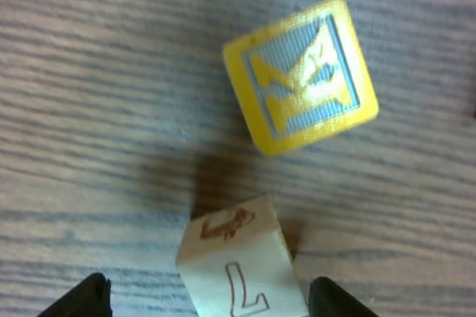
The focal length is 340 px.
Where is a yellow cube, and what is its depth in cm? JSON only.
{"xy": [296, 65], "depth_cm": 7.8}
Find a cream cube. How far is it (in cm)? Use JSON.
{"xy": [233, 258], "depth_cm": 9.2}
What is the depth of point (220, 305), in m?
0.095
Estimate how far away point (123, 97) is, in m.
0.112
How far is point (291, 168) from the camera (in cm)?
11.5
